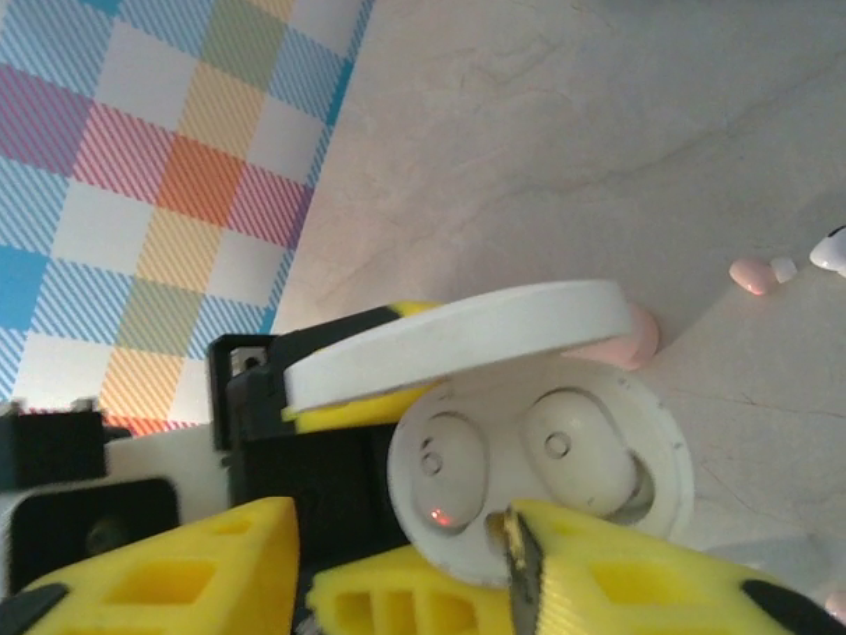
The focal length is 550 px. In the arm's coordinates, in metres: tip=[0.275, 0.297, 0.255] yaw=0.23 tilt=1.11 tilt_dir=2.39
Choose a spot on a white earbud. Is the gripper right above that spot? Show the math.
White earbud: at (584, 464)
Going straight down, the gripper lands at: (476, 527)
Error right in the picture ≈ 0.024 m
Error up in the picture ≈ 0.010 m
Picture right, in the arm's axes = (cos(yaw), sin(yaw)) = (cos(0.23), sin(0.23)) = (0.974, 0.228)
Picture up, in the arm's axes = (-sin(yaw), cos(yaw)) = (-0.228, 0.974)
Move = error right × picture right + error up × picture up = 0.024 × (0.974, 0.228) + 0.010 × (-0.228, 0.974) = (0.021, 0.015) m
Goal = tip + move = (0.275, 0.297) + (0.021, 0.015) = (0.296, 0.312) m
Length of the move = √(0.021² + 0.015²) = 0.026 m
Lined up (within 0.02 m)? 0.026 ≥ 0.02, so no
